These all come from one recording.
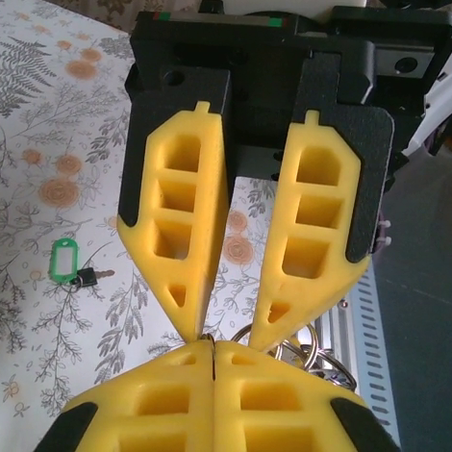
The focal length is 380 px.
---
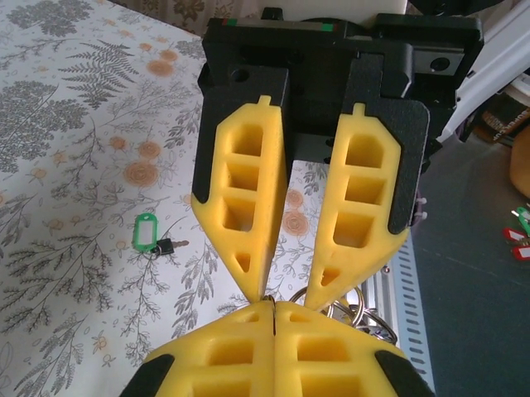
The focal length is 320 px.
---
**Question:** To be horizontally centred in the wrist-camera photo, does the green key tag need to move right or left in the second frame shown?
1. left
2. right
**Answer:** 2. right

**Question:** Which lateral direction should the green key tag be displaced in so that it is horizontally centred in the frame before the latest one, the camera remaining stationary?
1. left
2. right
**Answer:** 2. right

